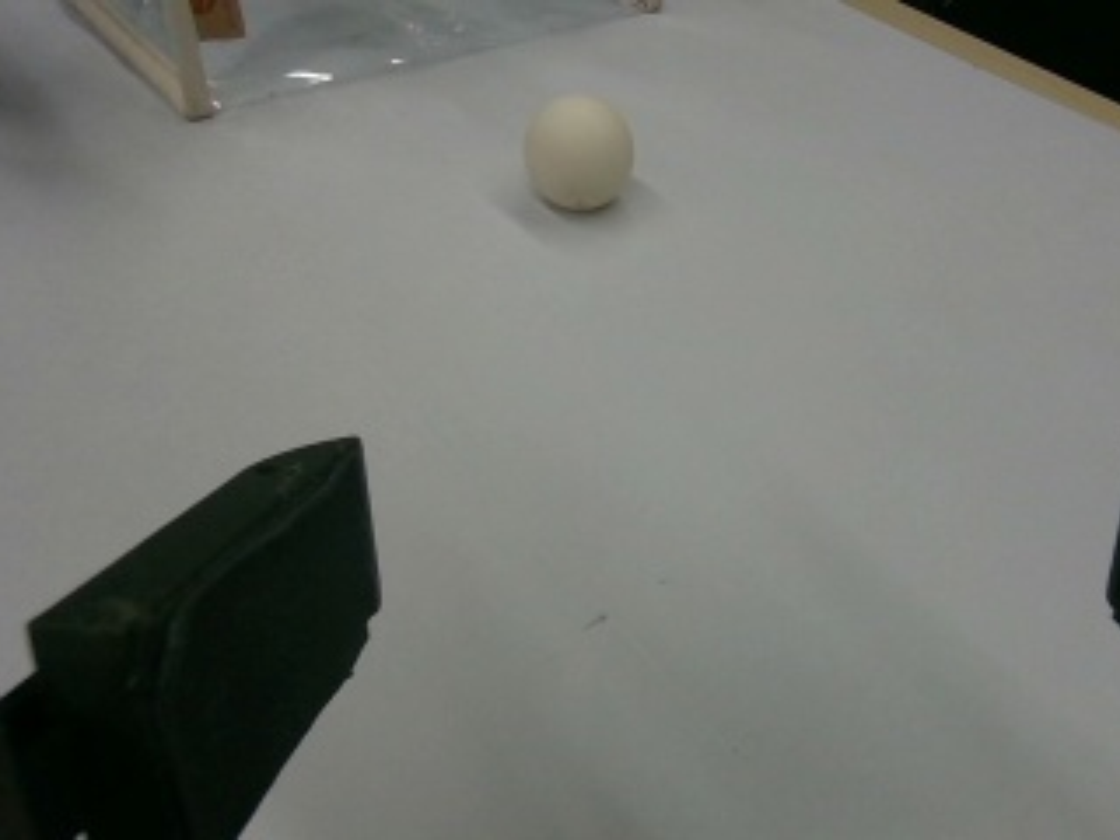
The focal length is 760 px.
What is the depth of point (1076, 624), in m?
0.190
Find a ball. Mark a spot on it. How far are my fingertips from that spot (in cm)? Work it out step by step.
Where the fingertips would meet: at (737, 463), depth ≈ 11.2 cm
Ball: at (579, 152), depth ≈ 26.1 cm
Forward = object depth − fingertip depth = 26.1 − 11.2 = 14.9 cm
Right of the fingertips ≈ -4.3 cm
Down from the fingertips ≈ -9.8 cm
Total distance = √(forward² + right² + down²) = √(14.9² + (-4.3)² + (-9.8)²) = 18.3 cm
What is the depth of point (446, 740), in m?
0.154
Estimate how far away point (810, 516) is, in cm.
20.2
